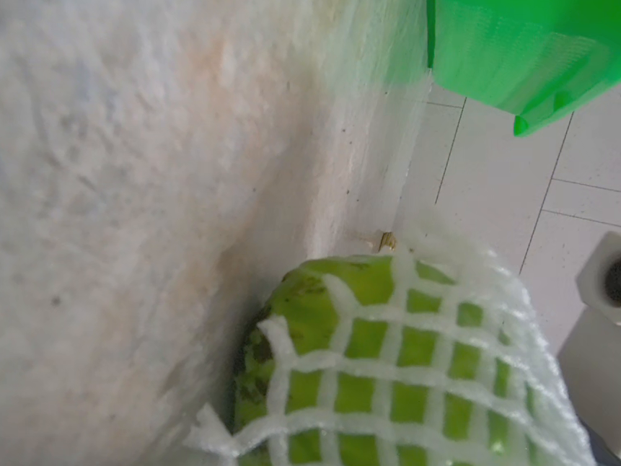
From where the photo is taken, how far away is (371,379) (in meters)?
0.102

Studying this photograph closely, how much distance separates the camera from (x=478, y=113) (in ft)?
2.217

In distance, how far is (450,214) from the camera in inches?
27.19

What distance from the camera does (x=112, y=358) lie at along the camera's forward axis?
5.6 centimetres

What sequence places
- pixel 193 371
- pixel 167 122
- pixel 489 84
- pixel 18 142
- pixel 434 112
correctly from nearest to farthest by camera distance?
pixel 18 142 < pixel 167 122 < pixel 193 371 < pixel 489 84 < pixel 434 112

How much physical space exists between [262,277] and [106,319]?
6.3cm

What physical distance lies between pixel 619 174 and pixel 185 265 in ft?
2.261

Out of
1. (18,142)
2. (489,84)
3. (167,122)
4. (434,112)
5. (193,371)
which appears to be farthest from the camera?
(434,112)

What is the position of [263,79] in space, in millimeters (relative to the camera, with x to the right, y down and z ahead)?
(-9, -24, 84)

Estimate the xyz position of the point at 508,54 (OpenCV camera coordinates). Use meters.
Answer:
(0.111, -0.096, 0.322)

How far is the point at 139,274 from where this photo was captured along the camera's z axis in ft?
0.190

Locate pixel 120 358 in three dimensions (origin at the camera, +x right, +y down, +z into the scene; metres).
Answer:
(-0.025, 0.015, 0.058)

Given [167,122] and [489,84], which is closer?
[167,122]

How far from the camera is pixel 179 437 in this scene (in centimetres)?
8.6

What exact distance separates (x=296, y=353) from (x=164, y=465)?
0.115ft

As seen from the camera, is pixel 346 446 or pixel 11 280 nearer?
pixel 11 280

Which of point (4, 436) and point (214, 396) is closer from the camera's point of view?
point (4, 436)

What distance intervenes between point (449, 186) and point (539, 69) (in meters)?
0.373

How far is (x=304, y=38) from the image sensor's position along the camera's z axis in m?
0.100

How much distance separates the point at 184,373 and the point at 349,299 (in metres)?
0.043

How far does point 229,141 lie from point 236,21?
1.6 centimetres

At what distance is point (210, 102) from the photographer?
0.066 meters

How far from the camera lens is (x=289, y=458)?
0.319 ft
